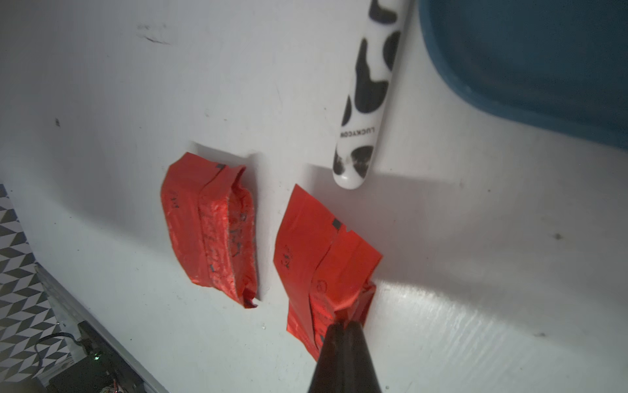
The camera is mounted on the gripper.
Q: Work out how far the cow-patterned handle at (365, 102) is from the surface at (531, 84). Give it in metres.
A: 0.052
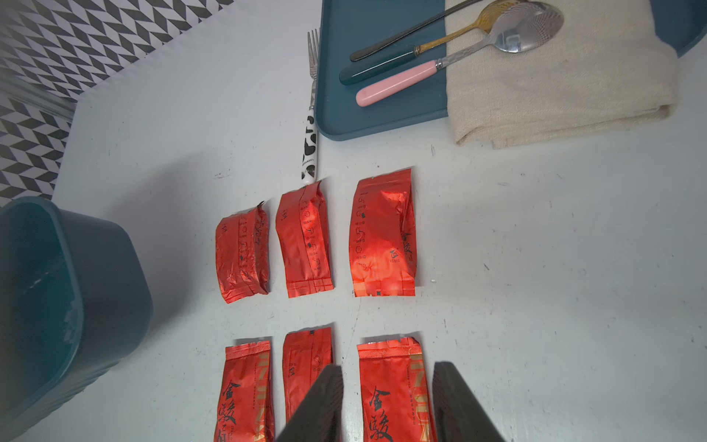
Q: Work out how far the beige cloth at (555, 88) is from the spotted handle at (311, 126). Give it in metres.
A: 0.222
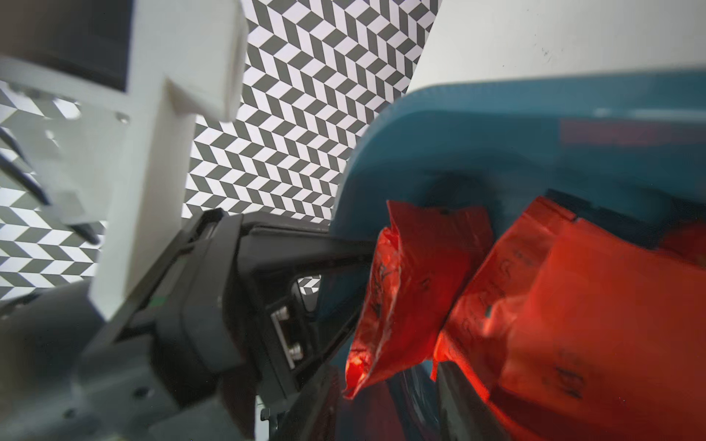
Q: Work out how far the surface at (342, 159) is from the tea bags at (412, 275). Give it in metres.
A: 0.435
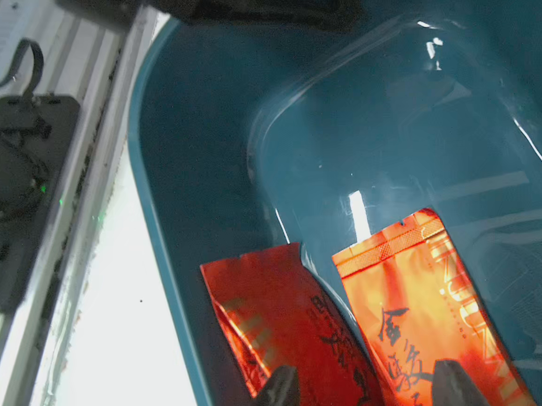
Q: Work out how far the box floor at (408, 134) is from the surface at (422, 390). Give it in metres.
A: 0.127
